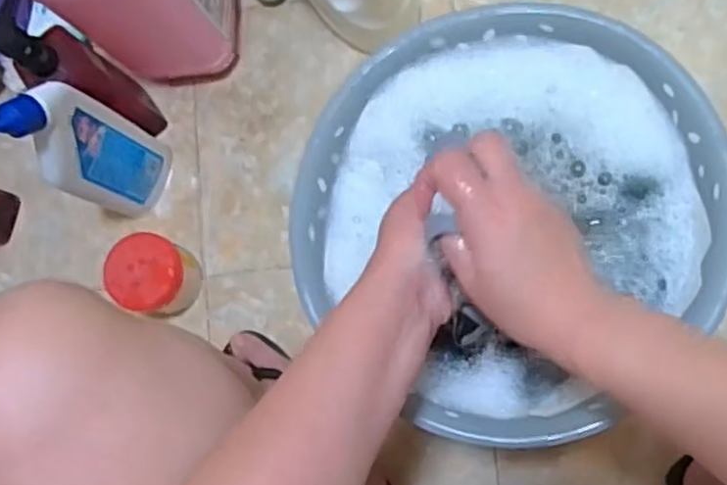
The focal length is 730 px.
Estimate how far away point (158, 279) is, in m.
0.645
